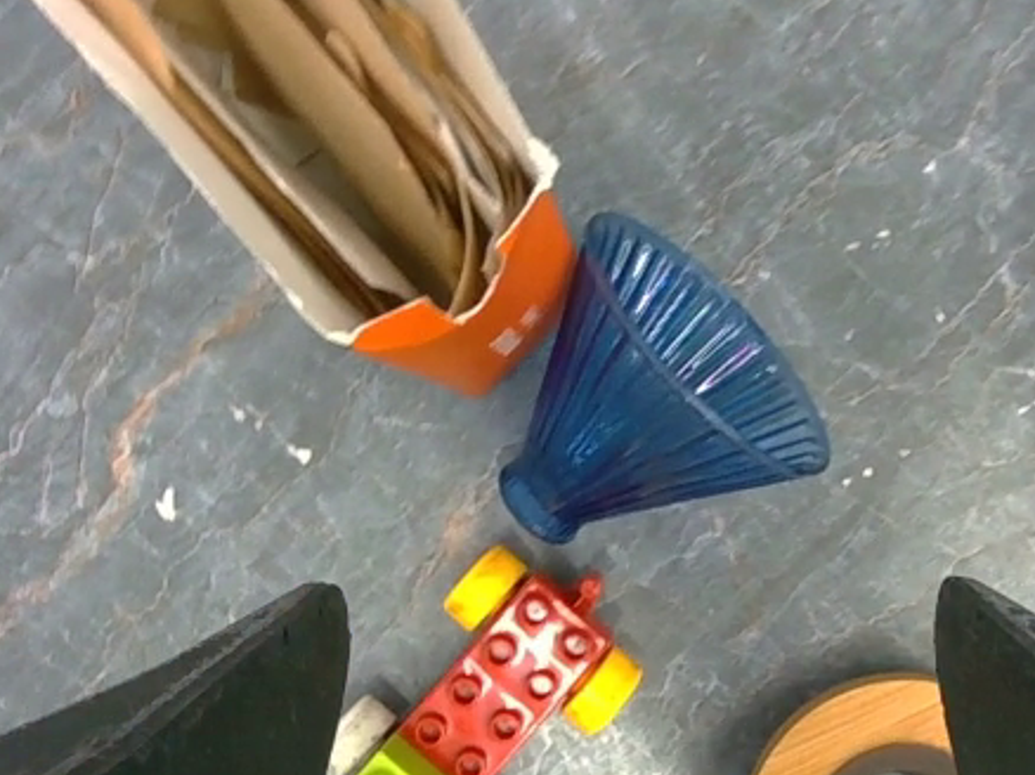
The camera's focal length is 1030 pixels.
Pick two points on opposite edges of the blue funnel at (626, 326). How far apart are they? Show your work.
Physical size ≈ 8.2 cm
Edges: (596, 216), (674, 501)
Apparent size = √((674 - 596)² + (501 - 216)²) = 295 px
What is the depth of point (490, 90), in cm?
20.4
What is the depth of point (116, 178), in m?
0.332
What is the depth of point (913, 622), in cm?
33.5
